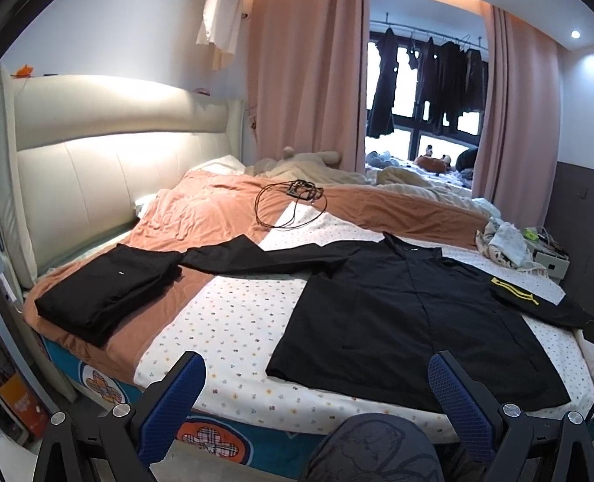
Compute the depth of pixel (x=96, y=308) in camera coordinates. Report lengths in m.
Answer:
0.346
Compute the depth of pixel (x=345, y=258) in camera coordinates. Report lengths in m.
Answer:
0.690
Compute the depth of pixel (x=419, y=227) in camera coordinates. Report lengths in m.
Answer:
1.060
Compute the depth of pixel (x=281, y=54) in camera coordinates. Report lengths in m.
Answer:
1.594
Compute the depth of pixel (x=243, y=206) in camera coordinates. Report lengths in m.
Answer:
1.022
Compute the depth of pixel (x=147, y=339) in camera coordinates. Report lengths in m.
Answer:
0.367
